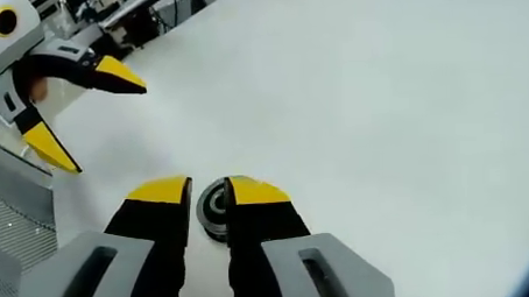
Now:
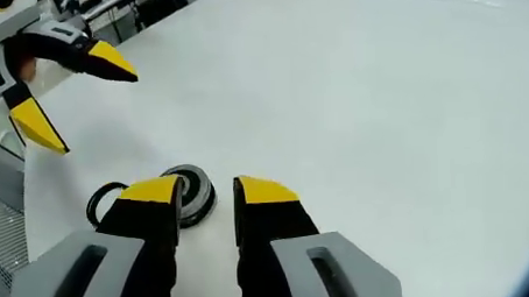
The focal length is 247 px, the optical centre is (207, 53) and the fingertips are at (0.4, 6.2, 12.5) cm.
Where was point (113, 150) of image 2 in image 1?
[127, 165]
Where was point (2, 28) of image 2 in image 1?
[9, 53]
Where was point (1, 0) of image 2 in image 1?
[4, 26]
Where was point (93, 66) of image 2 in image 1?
[102, 82]
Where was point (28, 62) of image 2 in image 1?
[38, 82]
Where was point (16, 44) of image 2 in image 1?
[24, 67]
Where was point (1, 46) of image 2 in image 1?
[9, 70]
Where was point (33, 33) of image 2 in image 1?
[40, 53]
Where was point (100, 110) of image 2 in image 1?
[117, 123]
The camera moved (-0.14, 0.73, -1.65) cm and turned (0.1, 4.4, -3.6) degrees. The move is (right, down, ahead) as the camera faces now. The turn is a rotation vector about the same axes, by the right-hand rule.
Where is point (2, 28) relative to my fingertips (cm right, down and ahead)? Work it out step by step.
Match in image 1: (9, 53)
Lens distortion: too large to triangulate
Estimated depth ≈ 16.7 cm
Right of the camera ≈ -18.7 cm
Down from the camera ≈ -2.3 cm
Offset = (right, down, depth) − fingertips = (-18.7, -2.3, 16.7) − (0.4, 6.2, 12.5) = (-19.1, -8.5, 4.2) cm
If I closed now, would that point be between the fingertips? no
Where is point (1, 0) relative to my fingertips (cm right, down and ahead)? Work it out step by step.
Match in image 1: (4, 26)
Lens distortion: too large to triangulate
Estimated depth ≈ 16.0 cm
Right of the camera ≈ -18.4 cm
Down from the camera ≈ -4.8 cm
Offset = (right, down, depth) − fingertips = (-18.4, -4.8, 16.0) − (0.4, 6.2, 12.5) = (-18.8, -11.0, 3.5) cm
If I closed now, would that point be between the fingertips? no
